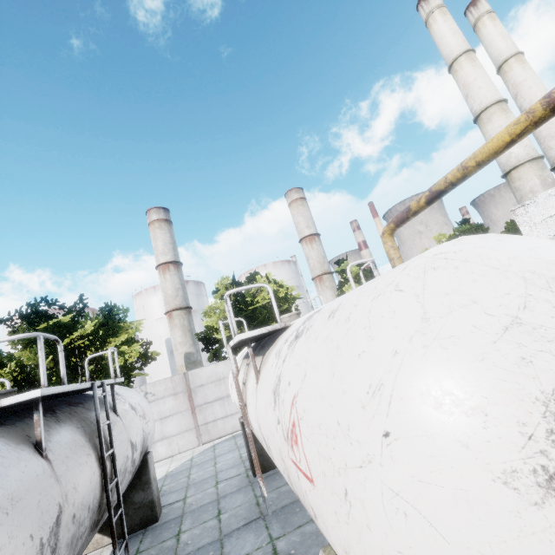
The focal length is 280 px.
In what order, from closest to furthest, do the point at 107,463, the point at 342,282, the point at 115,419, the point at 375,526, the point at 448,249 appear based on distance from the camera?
1. the point at 375,526
2. the point at 448,249
3. the point at 107,463
4. the point at 115,419
5. the point at 342,282

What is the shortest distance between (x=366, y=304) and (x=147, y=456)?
9.09 meters

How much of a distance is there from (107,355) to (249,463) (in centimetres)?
1066

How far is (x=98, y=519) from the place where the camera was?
482 centimetres

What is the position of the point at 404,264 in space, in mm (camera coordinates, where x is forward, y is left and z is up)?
(2285, -1046, 104)

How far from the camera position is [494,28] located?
29.4 m

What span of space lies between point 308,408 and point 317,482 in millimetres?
507

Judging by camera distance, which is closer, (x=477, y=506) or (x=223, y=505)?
(x=477, y=506)

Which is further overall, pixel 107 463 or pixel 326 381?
pixel 107 463

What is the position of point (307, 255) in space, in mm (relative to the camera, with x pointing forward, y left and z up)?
(71875, -7749, 5728)

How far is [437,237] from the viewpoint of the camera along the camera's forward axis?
27.0 metres

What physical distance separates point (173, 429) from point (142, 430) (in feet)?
23.7

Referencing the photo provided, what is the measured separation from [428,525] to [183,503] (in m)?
9.91

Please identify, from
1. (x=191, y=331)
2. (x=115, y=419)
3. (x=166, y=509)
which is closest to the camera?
(x=115, y=419)

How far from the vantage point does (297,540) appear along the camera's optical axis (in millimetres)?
5457

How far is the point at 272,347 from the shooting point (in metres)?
4.77

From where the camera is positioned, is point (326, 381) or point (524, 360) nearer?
point (524, 360)

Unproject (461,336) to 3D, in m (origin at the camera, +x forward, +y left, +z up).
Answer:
(1.48, -0.98, -0.32)

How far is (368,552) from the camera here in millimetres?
1443

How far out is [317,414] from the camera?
6.87 ft

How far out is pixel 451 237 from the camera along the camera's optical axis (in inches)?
1029

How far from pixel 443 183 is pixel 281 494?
27.3 feet

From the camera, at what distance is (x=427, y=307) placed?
1.68m
